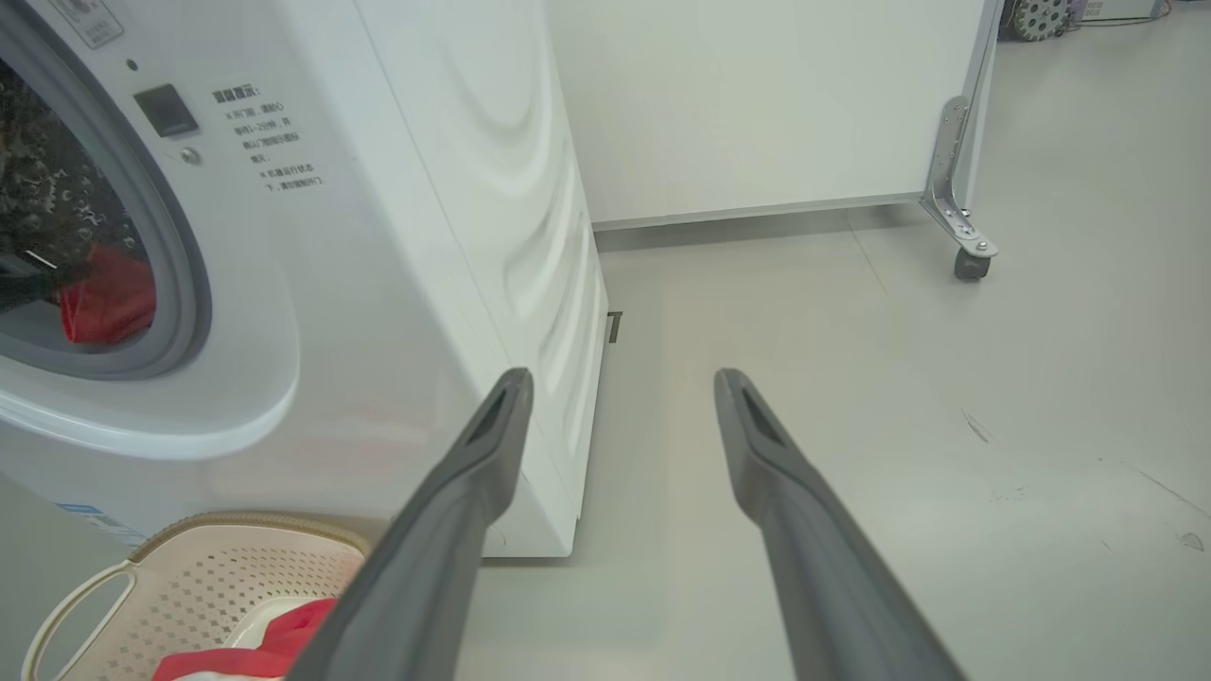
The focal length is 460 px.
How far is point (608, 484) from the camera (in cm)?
58.9
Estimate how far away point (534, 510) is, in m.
0.43
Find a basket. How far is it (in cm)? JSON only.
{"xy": [233, 566], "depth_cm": 49.2}
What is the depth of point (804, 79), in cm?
71.6
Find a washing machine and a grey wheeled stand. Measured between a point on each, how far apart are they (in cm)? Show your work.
Washing machine: pixel (300, 252), depth: about 24.6 cm
Grey wheeled stand: pixel (977, 249), depth: about 70.9 cm
Difference across the image: about 77.1 cm
Depth difference = 70.9 - 24.6 = 46.3 cm
Total distance = sqrt(difference across the image^2 + depth difference^2) = sqrt(77.1^2 + 46.3^2) = 89.9 cm
